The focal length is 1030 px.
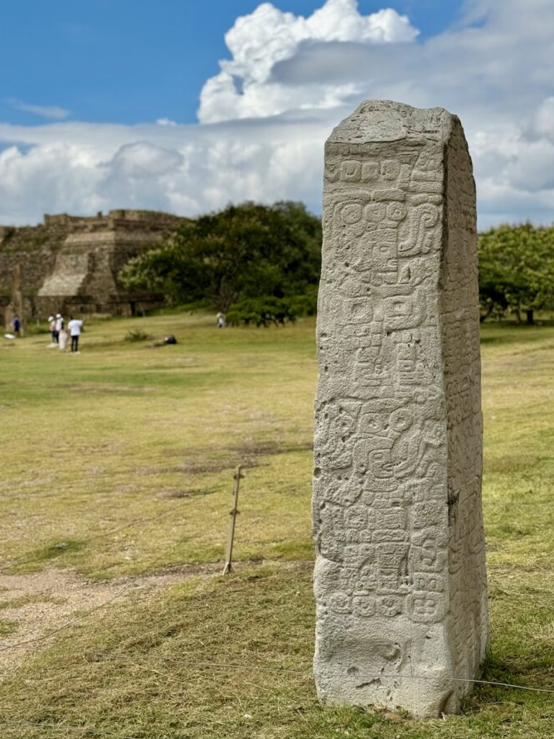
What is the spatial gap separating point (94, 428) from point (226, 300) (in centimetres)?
2342

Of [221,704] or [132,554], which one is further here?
[132,554]

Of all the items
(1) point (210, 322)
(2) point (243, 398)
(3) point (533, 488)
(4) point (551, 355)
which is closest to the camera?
(3) point (533, 488)

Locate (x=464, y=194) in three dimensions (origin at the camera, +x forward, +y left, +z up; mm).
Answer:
(5200, -946, 885)

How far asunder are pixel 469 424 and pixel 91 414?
12880 millimetres

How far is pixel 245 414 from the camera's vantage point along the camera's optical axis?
16.8 m

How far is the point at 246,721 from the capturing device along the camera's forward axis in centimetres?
493

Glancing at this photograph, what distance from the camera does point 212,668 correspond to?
5.70m

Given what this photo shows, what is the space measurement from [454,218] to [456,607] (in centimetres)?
190

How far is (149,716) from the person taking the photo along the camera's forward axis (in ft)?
16.7

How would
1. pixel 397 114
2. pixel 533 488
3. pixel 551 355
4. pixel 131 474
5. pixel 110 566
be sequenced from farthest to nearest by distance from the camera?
pixel 551 355 > pixel 131 474 > pixel 533 488 > pixel 110 566 > pixel 397 114

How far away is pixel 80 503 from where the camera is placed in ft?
34.8

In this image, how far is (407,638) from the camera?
16.2 ft

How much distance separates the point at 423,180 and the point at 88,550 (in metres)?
5.17

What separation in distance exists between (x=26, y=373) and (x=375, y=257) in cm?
2075

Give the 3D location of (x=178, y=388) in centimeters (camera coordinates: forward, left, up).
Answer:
(2096, 201, -39)

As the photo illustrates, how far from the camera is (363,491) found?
4.95 metres

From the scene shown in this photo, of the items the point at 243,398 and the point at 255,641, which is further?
the point at 243,398

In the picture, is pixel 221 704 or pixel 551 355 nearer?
pixel 221 704

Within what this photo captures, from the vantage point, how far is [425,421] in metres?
4.86

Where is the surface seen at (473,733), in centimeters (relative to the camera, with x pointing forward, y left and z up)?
(467, -90, -167)

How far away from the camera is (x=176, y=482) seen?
454 inches

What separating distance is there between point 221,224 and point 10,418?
22.9 metres
